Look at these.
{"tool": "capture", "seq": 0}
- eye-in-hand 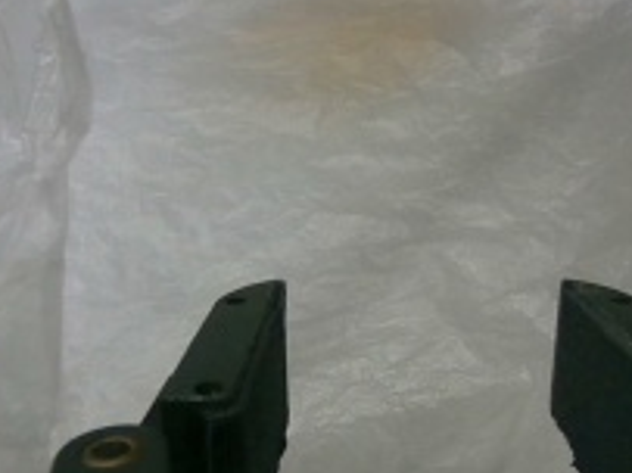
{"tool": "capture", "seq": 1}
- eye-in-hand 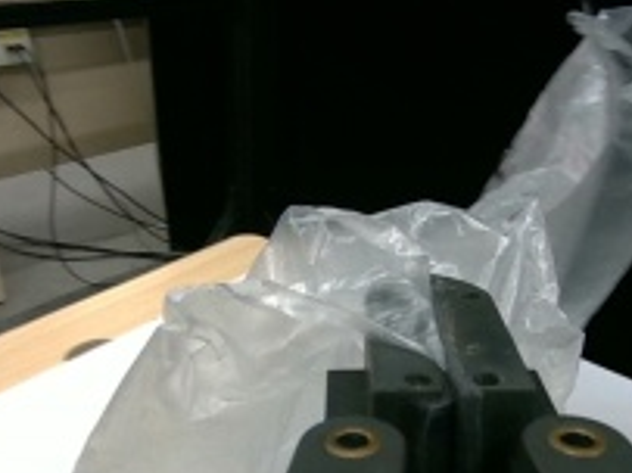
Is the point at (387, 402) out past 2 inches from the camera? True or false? True
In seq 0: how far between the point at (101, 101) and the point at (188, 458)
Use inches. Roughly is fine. 9 inches
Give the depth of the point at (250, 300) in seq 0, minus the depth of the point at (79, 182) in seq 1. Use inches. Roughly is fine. -78 inches
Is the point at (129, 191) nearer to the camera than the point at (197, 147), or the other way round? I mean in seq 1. The point at (197, 147)
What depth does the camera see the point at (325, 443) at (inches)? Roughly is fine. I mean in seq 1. 3 inches
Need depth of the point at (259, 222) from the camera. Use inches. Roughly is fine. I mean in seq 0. 9 inches
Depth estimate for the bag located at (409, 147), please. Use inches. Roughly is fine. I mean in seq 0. 10 inches
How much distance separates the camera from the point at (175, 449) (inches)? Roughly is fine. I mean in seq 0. 3 inches
